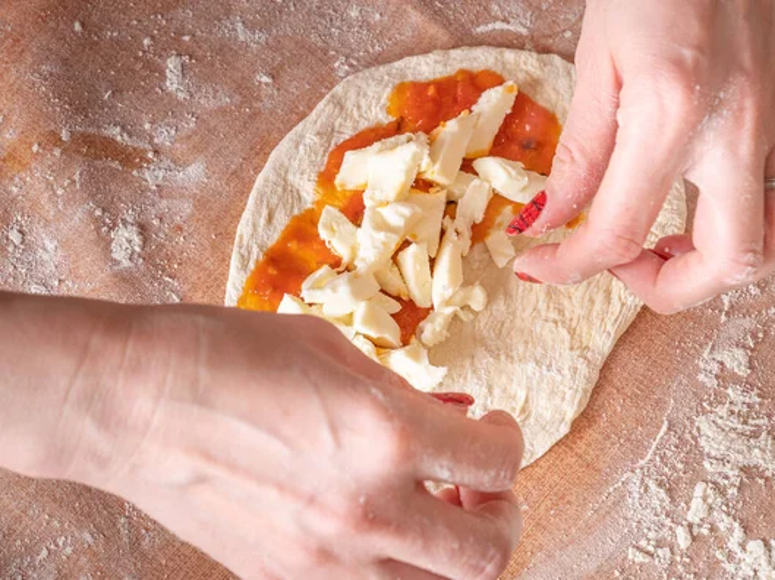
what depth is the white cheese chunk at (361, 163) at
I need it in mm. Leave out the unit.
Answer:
553
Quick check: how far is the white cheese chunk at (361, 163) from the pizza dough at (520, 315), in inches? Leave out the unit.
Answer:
4.1
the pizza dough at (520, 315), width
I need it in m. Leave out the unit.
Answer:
0.194
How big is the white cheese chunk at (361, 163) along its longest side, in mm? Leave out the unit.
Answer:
43
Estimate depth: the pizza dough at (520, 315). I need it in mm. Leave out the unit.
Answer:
567
